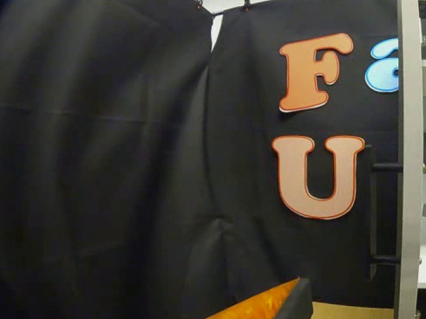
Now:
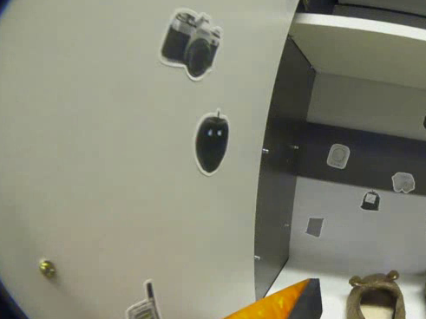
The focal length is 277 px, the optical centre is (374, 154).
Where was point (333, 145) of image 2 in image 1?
out of view
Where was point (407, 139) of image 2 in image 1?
out of view
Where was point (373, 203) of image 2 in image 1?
out of view
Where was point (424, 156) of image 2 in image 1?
out of view
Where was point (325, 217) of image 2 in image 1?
out of view
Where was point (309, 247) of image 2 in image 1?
out of view
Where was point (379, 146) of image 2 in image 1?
out of view
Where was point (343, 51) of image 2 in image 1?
out of view
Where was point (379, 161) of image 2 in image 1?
out of view
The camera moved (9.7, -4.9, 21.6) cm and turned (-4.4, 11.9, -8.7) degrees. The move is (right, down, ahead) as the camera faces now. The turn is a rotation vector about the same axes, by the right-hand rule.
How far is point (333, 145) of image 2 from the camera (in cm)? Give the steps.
Match in image 1: out of view, so can't triangulate
Estimated depth ≈ 53.6 cm
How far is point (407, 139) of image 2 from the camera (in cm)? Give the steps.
Match in image 1: out of view, so can't triangulate
Estimated depth ≈ 54.7 cm
